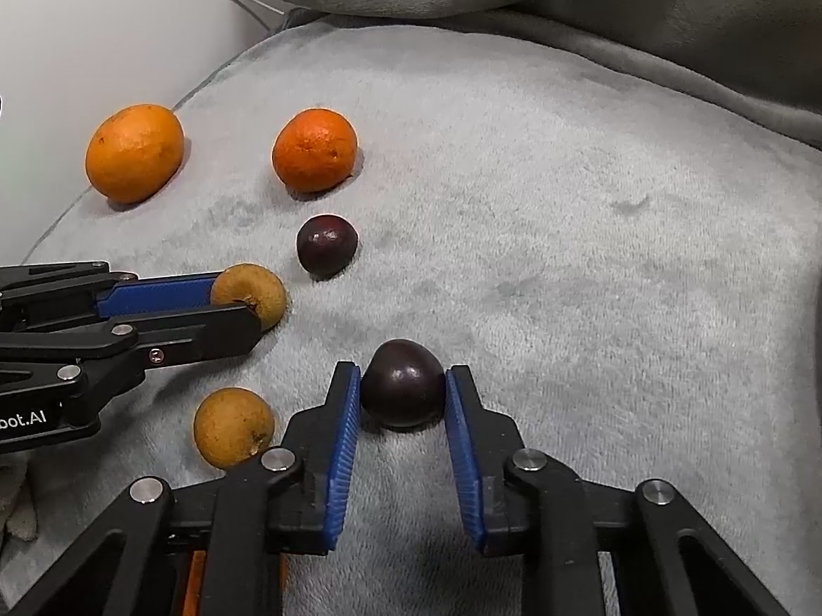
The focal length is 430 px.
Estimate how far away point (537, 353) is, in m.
0.123
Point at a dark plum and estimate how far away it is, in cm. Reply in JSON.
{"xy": [403, 380], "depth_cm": 11.1}
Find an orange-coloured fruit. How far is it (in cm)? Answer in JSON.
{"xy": [133, 155], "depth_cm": 21.8}
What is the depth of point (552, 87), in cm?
19.5
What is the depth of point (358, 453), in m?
0.119
